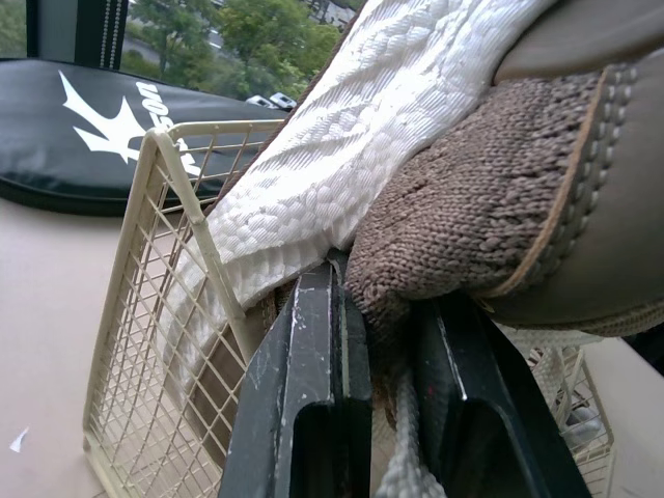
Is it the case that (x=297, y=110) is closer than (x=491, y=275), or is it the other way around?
(x=491, y=275)

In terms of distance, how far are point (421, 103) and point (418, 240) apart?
32 millimetres

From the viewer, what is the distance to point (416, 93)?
0.083m

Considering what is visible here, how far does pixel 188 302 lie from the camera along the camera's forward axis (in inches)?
5.30

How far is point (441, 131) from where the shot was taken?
7.5 centimetres

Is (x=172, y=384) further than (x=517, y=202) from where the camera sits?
Yes

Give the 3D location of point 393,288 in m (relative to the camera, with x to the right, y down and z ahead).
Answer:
(0.009, 0.006, 0.066)

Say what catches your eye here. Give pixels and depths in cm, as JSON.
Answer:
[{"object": "large shoe", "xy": [488, 188], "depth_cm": 6.1}]

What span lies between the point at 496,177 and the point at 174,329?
12.4 cm

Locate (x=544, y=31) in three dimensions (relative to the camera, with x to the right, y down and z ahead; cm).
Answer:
(3.2, -3.4, 6.4)

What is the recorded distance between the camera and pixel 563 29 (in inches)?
2.46

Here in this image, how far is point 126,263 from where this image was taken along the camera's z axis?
0.512 feet

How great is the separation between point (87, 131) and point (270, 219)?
0.364 meters

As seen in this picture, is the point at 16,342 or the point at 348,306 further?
the point at 16,342

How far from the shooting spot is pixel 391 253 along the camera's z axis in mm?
67

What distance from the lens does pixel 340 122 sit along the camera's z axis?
3.83 inches

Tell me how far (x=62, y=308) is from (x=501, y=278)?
0.302 metres

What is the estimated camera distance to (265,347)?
0.219 feet
